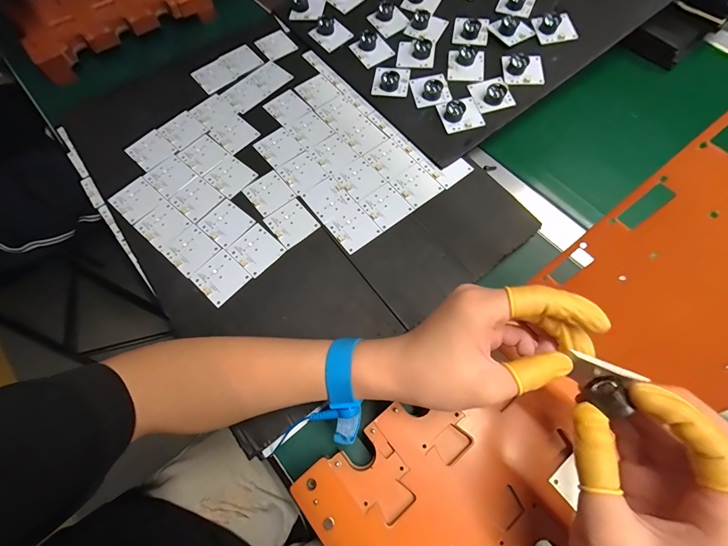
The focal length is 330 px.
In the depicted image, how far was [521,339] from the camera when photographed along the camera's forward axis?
234mm

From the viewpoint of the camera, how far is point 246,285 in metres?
0.331

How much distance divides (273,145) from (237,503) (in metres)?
0.443

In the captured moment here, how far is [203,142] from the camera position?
39.5 centimetres

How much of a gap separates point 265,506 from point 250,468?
50 mm

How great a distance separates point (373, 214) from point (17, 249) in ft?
1.795

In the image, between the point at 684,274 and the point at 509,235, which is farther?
the point at 509,235

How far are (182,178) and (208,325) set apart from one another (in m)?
0.176

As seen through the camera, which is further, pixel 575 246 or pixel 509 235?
pixel 509 235

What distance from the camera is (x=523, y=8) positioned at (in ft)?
1.428

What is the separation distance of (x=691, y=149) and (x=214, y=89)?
47.6 cm

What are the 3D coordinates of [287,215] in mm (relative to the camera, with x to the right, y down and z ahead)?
(-83, -62, 358)

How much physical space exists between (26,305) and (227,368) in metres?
0.658

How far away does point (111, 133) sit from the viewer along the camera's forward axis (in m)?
0.539

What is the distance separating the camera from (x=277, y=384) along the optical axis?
0.235 meters

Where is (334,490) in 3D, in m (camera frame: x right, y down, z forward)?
(-0.022, 0.164, 0.249)

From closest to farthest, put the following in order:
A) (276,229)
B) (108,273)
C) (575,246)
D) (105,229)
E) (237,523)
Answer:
(575,246)
(276,229)
(237,523)
(105,229)
(108,273)

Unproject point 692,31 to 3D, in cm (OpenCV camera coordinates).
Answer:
(43.8, -32.2, 44.2)

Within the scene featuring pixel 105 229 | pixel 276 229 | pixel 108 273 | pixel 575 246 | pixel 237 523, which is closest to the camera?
pixel 575 246

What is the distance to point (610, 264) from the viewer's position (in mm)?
239

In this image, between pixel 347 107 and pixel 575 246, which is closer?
pixel 575 246

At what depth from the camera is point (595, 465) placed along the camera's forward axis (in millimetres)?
177

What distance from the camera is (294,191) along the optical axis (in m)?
0.369
